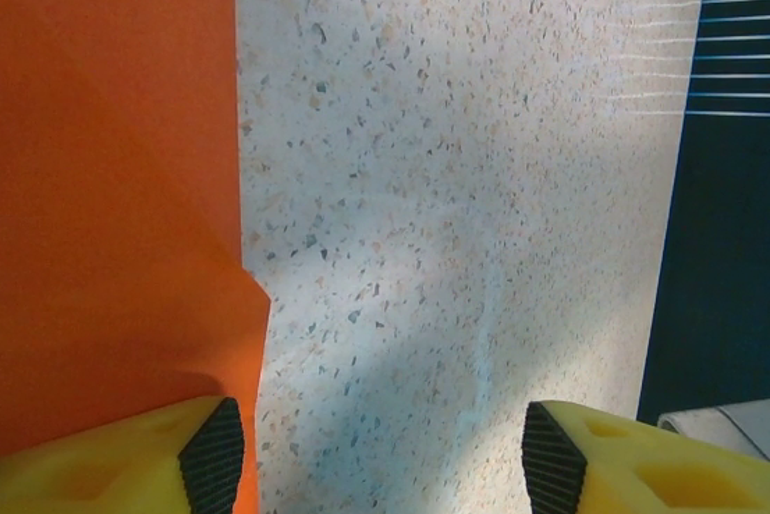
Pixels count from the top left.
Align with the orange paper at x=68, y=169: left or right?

left

